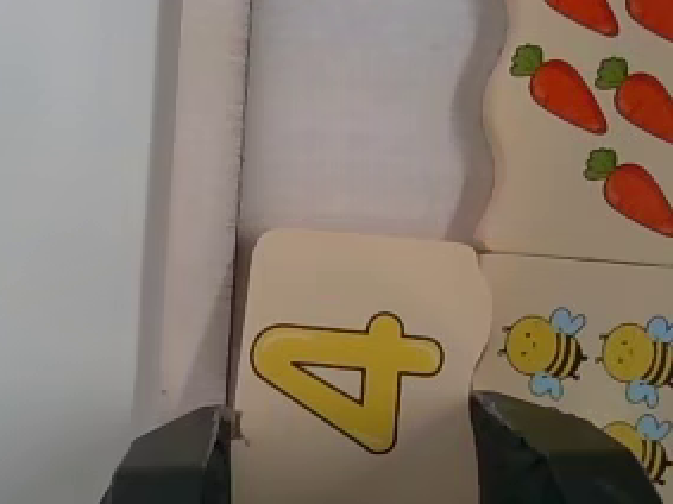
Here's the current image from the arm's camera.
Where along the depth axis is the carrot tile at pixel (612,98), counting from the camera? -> 11.2 cm
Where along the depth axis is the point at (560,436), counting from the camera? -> 8.5 cm
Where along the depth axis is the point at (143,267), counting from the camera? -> 11.1 cm
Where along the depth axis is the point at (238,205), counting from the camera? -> 11.1 cm
